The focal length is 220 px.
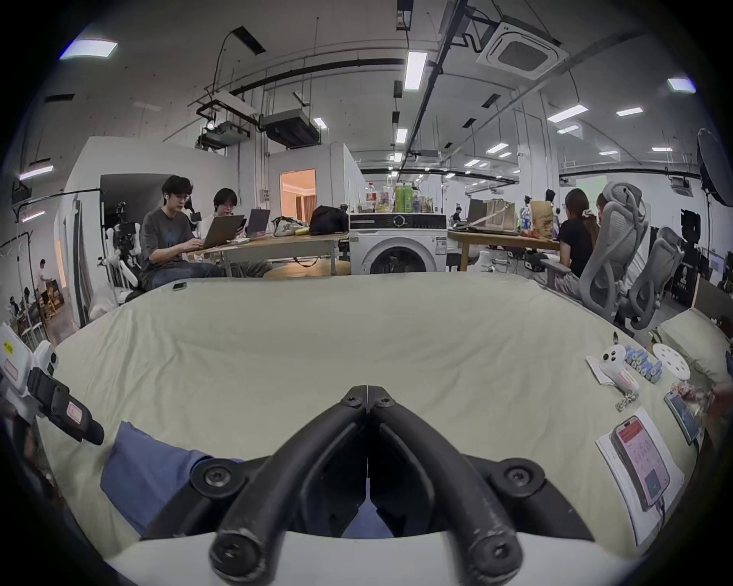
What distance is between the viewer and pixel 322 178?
5523 millimetres

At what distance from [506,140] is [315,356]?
27.021 feet

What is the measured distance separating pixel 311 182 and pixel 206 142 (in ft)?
10.85

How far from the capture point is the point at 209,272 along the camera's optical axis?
1258mm

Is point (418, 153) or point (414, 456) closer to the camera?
point (414, 456)

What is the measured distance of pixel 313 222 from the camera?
1.19 metres

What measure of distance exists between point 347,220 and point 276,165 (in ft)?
19.14

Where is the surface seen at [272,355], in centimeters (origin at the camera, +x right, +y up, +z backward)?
(-18.0, -11.9, -37.8)

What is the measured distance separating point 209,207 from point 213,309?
17.636 ft

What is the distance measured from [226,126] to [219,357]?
5.94m

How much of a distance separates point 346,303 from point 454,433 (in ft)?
1.56

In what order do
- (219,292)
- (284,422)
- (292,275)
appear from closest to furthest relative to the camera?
(284,422), (219,292), (292,275)

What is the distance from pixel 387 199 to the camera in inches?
55.99

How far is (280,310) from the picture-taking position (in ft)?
1.94

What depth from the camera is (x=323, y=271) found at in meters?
1.55

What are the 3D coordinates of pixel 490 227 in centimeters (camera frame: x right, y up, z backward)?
(77.1, 40.5, -116.7)

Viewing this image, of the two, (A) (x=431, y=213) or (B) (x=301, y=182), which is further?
(B) (x=301, y=182)

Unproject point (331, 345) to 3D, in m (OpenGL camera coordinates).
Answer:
(-0.069, -0.103, -0.419)

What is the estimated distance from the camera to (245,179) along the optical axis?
4861 millimetres

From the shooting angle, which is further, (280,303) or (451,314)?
(280,303)

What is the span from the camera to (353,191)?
21.686 feet

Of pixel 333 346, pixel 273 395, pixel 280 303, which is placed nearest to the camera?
pixel 273 395

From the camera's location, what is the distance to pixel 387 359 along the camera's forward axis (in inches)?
14.59
